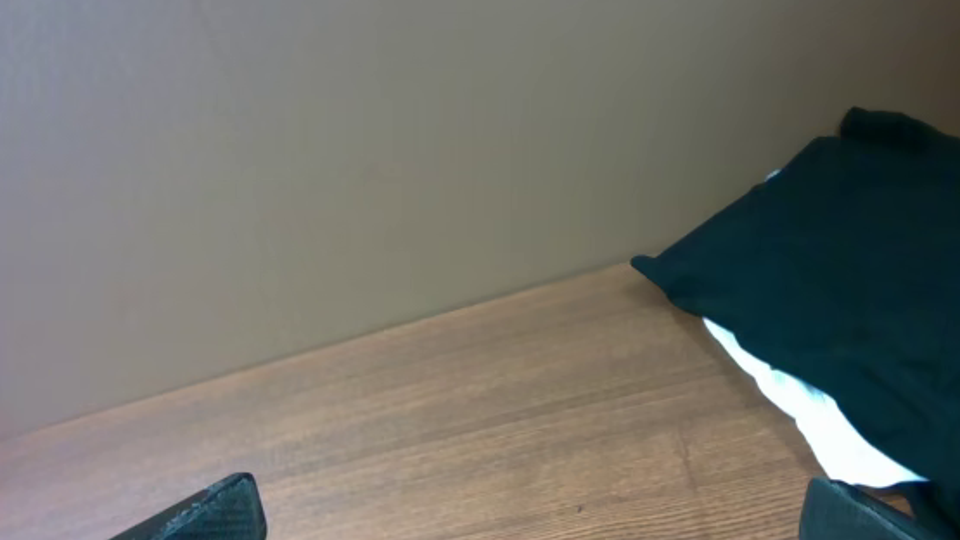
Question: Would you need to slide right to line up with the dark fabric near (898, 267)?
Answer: yes

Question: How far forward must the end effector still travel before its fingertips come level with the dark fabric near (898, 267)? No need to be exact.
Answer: roughly 29cm

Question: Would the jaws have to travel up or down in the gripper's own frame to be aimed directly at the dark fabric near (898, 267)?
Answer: down

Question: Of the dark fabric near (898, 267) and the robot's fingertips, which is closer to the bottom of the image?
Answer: the robot's fingertips

